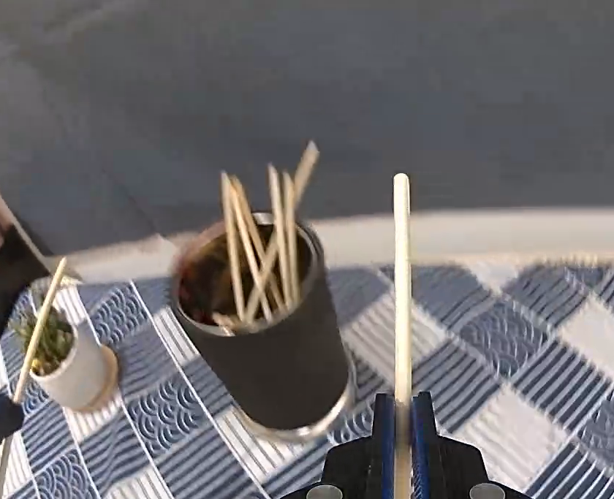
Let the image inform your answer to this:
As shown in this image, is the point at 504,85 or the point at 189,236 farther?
the point at 189,236

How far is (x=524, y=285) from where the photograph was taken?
0.422 meters

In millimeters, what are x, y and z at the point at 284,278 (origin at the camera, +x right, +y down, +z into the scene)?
(-16, 20, 317)

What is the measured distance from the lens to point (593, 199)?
1.491 feet

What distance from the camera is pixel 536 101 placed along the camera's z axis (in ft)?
1.247

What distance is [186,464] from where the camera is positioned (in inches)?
14.39

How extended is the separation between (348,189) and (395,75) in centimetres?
14.7

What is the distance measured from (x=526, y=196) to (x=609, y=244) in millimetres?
150

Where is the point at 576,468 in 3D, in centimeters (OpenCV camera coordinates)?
(21.6, 17.9, 28.8)

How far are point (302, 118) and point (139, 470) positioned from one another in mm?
370

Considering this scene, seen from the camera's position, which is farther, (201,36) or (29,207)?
(29,207)

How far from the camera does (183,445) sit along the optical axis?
1.244 ft

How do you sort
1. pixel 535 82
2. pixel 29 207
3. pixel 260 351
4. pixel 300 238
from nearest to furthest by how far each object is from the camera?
pixel 260 351
pixel 300 238
pixel 535 82
pixel 29 207

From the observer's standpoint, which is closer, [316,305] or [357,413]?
[316,305]

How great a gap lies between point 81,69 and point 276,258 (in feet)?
0.999

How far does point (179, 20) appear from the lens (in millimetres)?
362

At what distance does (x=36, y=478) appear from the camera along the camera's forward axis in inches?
14.72

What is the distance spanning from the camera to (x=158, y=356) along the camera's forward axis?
0.452 m

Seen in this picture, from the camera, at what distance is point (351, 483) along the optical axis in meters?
0.081

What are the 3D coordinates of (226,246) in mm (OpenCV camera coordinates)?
(-60, -3, 330)

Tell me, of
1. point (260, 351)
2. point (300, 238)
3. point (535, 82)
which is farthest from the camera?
point (535, 82)

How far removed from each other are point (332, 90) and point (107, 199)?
31.6cm

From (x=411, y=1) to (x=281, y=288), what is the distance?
0.849 feet
